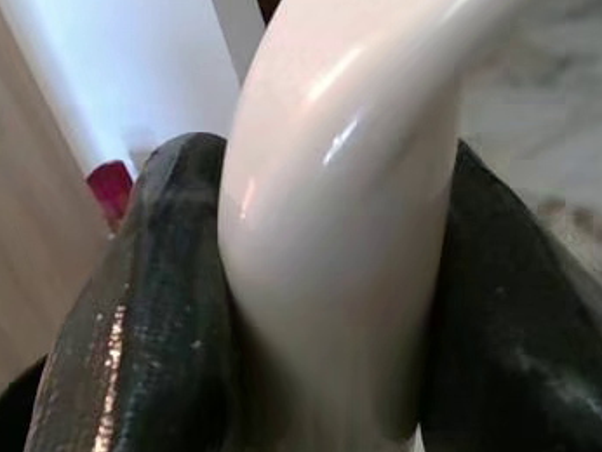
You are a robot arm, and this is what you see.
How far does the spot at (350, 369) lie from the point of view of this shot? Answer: Around 6.6 cm
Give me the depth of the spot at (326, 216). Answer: Around 5.6 cm
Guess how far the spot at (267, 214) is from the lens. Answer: Around 5.8 cm
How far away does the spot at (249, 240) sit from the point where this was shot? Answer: Around 6.0 cm
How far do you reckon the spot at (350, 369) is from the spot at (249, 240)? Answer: Around 1.6 cm
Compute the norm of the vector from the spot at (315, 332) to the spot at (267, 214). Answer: Around 1.2 cm
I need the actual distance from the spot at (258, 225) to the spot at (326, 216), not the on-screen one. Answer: Around 0.6 cm
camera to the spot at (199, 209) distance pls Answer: Around 6.8 cm
